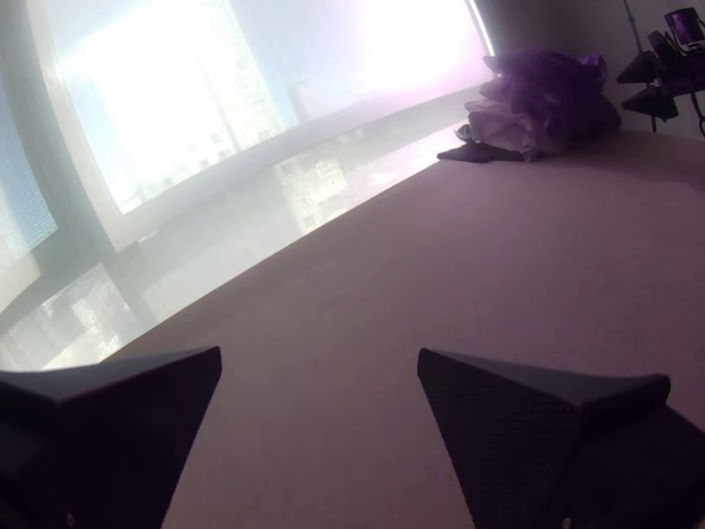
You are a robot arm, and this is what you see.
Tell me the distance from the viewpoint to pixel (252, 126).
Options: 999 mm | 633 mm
633 mm
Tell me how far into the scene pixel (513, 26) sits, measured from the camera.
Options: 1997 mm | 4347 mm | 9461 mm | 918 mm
918 mm
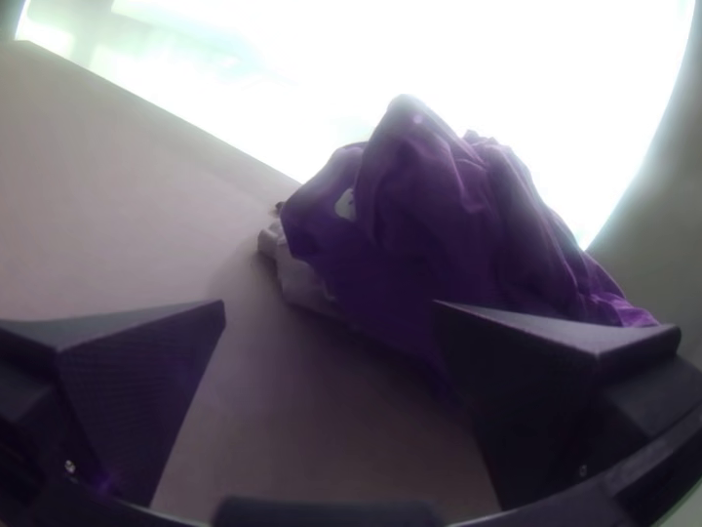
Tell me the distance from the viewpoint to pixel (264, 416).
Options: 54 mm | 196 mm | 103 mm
196 mm
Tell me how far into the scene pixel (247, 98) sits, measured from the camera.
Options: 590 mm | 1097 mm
590 mm
